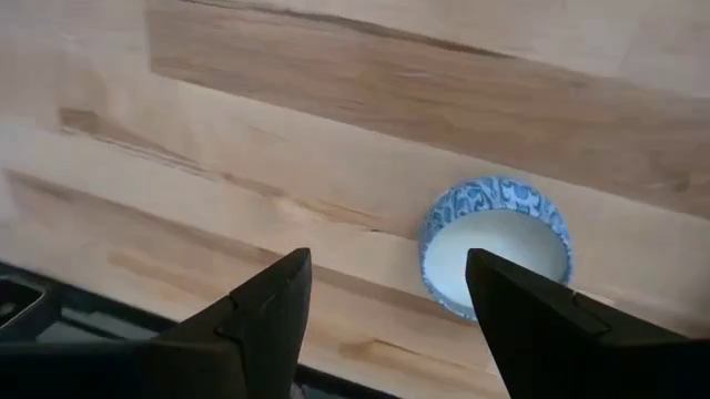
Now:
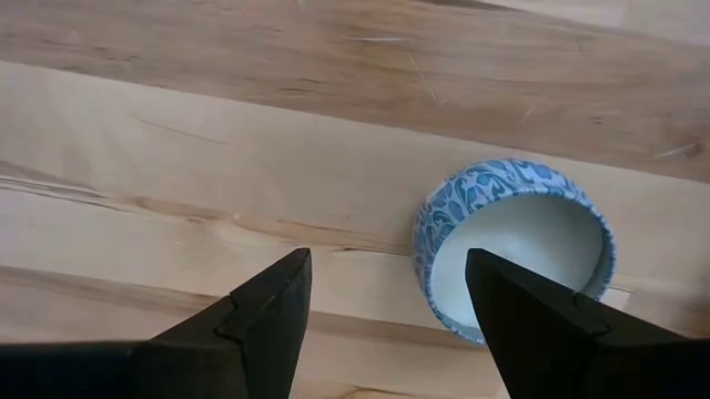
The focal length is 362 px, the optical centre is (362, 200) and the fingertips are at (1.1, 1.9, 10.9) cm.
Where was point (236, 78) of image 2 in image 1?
[304, 96]
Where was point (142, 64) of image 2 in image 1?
[239, 82]
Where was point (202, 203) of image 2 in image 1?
[271, 182]
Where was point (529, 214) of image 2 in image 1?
[500, 225]
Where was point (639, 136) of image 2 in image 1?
[627, 169]
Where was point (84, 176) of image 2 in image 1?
[194, 155]
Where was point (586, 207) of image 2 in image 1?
[548, 225]
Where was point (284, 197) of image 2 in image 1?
[329, 185]
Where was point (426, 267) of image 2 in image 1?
[422, 253]
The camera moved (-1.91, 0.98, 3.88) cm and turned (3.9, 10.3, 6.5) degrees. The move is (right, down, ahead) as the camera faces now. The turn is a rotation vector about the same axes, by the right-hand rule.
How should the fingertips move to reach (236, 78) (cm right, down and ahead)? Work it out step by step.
Same point in image 1: (304, 96)
Lens distortion: small
With the camera's turn undone = (304, 96) rotated by (-3.9, -10.3, -6.5) degrees = (226, 129)
Shift in y = 129 − 78 = 51 px
Pixels from centre = 129 − 200 = -71 px
Depth = (focal length × move down − pixels from centre × move ahead) / shift = (362 × 0.98 − (-71) × 3.88) / 51 = (354.76 − (-275.48)) / 51 = 630.24 / 51 = 12.4 cm
Right of the camera = (x − centre x) × depth / focal length = (236 − 362) × 12.4 / 362 = -4.3 cm
Down from the camera = (y − centre y) × depth / focal length = (78 − 200) × 12.4 / 362 = -4.2 cm
Offset = (right, down, depth) − fingertips = (-4.3, -4.2, 12.4) − (1.1, 1.9, 10.9) = (-5.4, -6.1, 1.5) cm
Would the fingertips close on that exact spot? no
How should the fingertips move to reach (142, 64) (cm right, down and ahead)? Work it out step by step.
Same point in image 1: (239, 82)
Lens distortion: small
With the camera's turn undone = (239, 82) rotated by (-3.9, -10.3, -6.5) degrees = (152, 119)
Shift in y = 119 − 64 = 55 px
Pixels from centre = 119 − 200 = -81 px
Depth = (focal length × move down − pixels from centre × move ahead) / shift = (362 × 0.98 − (-81) × 3.88) / 55 = (354.76 − (-314.28)) / 55 = 669.04 / 55 = 12.2 cm
Right of the camera = (x − centre x) × depth / focal length = (142 − 362) × 12.2 / 362 = -7.4 cm
Down from the camera = (y − centre y) × depth / focal length = (64 − 200) × 12.2 / 362 = -4.6 cm
Offset = (right, down, depth) − fingertips = (-7.4, -4.6, 12.2) − (1.1, 1.9, 10.9) = (-8.5, -6.5, 1.3) cm
Would the fingertips close on that exact spot? no
